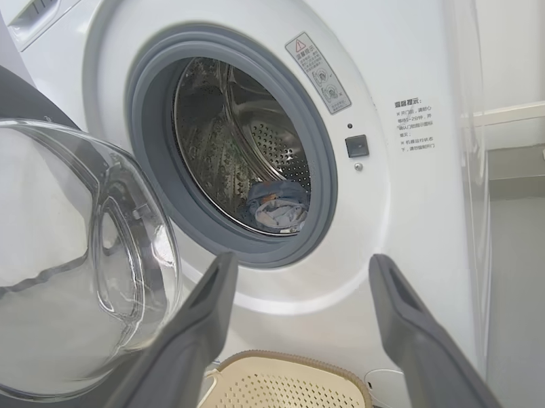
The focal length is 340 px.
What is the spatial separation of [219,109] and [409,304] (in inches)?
30.55

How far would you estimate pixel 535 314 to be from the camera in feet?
1.978

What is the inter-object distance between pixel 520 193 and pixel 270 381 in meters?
0.930

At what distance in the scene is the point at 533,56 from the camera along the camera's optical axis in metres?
0.965

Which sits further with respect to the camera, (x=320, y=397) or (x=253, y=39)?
(x=320, y=397)

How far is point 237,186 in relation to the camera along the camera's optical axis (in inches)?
32.08

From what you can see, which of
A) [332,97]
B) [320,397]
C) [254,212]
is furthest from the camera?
[254,212]

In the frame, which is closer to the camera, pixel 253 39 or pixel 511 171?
pixel 253 39

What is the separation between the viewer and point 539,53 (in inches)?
37.50

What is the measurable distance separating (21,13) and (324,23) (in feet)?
1.645

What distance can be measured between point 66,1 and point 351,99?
41.1cm

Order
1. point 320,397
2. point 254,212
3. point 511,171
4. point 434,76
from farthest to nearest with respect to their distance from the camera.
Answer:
point 511,171 → point 254,212 → point 320,397 → point 434,76

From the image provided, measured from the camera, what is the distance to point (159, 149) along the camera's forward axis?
561mm

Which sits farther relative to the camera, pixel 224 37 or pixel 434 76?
pixel 224 37

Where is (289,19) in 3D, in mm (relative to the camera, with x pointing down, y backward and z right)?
(-177, -334, 16)

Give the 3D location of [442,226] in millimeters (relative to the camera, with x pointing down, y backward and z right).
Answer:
(23, -325, 171)

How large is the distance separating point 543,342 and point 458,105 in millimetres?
538

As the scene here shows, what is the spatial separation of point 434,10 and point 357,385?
450 millimetres

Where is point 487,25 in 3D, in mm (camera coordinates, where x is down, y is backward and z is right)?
(-531, -980, 636)

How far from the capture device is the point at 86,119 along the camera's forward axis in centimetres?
54.0

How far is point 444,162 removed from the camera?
299mm

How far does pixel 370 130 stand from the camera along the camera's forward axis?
0.338 metres

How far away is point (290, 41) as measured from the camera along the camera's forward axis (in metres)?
0.343
